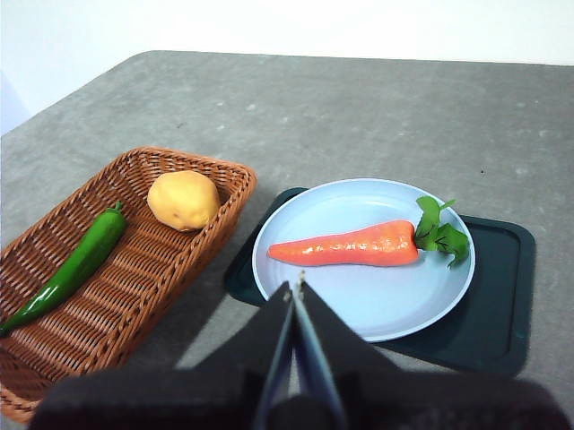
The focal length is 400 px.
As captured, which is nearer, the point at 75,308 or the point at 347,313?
the point at 347,313

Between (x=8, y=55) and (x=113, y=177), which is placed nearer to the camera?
(x=113, y=177)

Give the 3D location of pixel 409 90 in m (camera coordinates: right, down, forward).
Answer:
(0.183, -0.195, 0.644)

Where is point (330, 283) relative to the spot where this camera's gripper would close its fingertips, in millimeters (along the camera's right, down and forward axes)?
(33, 36, 254)

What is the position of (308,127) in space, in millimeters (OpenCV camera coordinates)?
(22, -130, 610)

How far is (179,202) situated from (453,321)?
0.892 ft

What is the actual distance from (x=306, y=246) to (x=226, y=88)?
1.596ft

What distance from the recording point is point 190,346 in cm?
36.1

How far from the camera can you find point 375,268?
380mm

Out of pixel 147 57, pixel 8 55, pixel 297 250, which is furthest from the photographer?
pixel 8 55

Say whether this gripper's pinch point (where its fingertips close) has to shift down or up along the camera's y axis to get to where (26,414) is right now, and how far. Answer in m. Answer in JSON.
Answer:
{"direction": "down", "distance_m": 0.100}

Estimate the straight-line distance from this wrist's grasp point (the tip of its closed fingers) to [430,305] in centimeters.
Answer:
24.7

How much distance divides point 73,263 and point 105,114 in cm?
44.6

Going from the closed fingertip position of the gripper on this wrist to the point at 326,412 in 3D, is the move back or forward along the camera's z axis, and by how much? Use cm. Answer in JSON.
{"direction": "back", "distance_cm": 5.2}

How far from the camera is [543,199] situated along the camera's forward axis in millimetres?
426

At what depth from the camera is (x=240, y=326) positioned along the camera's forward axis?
0.37m

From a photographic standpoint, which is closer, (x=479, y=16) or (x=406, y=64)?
(x=479, y=16)

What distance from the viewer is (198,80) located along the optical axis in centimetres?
81.1

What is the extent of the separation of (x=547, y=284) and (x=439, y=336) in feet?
0.37

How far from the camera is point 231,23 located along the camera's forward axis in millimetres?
841

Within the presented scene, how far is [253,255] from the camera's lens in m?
0.38

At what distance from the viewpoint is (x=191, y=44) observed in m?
0.92

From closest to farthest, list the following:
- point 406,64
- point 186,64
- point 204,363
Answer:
point 204,363
point 406,64
point 186,64

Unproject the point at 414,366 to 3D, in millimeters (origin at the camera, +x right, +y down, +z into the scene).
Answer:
(94, 120, 317)

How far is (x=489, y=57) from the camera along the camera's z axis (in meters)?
0.67

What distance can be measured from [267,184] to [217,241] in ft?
0.46

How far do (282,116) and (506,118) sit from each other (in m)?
0.32
